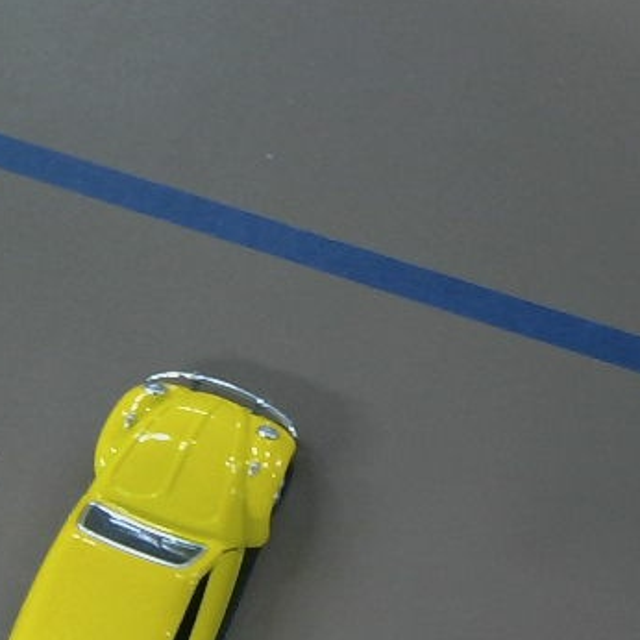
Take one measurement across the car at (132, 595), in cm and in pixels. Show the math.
Real size ~ 4.7 cm
Edges: (45, 559), (222, 632)
Size in the image = sqrt((222 - 45)**2 + (632 - 559)**2) = 191 px
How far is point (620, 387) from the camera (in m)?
0.238
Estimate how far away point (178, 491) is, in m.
0.206
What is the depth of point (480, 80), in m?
0.254
